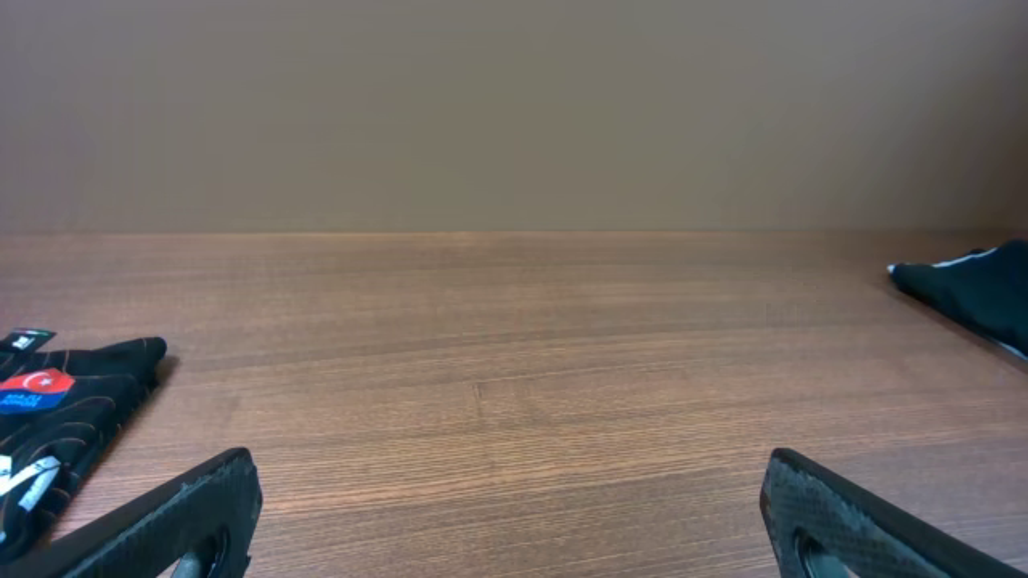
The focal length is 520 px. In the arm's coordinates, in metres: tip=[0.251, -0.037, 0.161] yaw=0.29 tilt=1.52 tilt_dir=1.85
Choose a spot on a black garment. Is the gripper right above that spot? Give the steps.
Black garment: pixel (66, 432)
Going straight down, the gripper lands: below the picture
Offset right in the picture ≈ -0.238 m
Offset up in the picture ≈ 0.147 m
Picture right, in the arm's axes = (cos(yaw), sin(yaw)) = (cos(0.29), sin(0.29)) = (0.958, 0.286)
Picture up, in the arm's axes = (-sin(yaw), cos(yaw)) = (-0.286, 0.958)
Move = offset right × picture right + offset up × picture up = -0.238 × (0.958, 0.286) + 0.147 × (-0.286, 0.958) = (-0.270, 0.073) m
Target = tip + move = (0.251, -0.037) + (-0.270, 0.073) = (-0.019, 0.036) m
Length of the move = √((-0.270)² + 0.073²) = 0.280 m
Lined up (within 0.02 m)? 0.280 ≥ 0.02, so no
